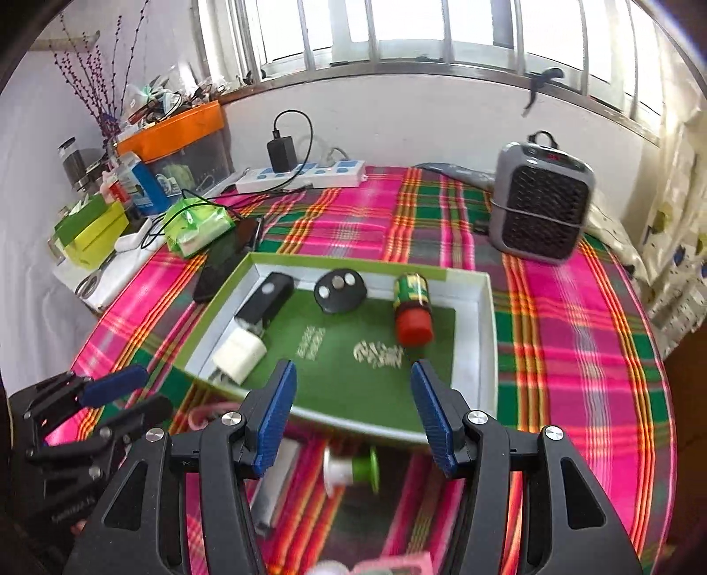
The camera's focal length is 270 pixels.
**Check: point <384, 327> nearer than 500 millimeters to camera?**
Yep.

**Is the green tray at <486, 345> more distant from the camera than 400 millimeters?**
Nope.

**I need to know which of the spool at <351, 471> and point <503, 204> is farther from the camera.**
Point <503, 204>.

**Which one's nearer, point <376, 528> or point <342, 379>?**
Point <376, 528>.

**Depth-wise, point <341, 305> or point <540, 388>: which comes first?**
Point <540, 388>.

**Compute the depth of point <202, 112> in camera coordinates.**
423 millimeters.

